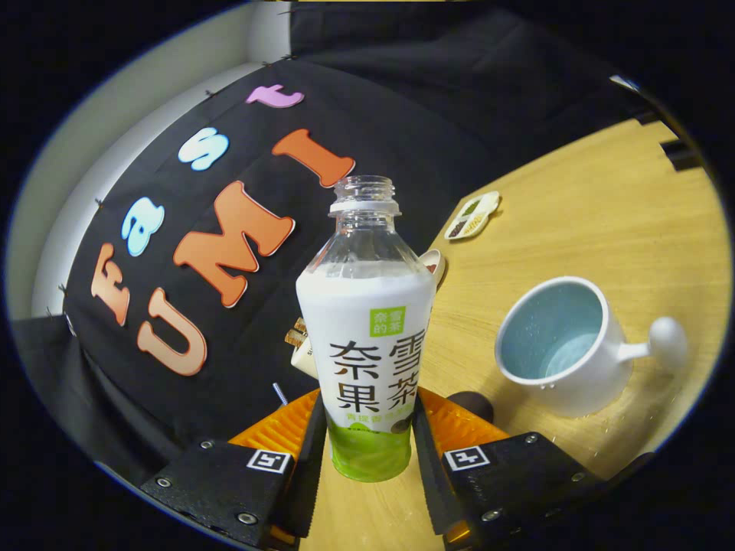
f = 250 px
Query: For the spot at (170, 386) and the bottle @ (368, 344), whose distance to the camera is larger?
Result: It would be the spot at (170, 386).
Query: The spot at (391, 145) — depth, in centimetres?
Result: Somewhere near 73.7cm.
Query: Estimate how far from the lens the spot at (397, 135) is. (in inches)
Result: Approximately 29.3in.
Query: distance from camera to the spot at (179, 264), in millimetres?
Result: I'd say 571mm.
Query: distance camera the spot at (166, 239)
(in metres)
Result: Looks like 0.571m.
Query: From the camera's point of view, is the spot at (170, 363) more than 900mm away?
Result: No.
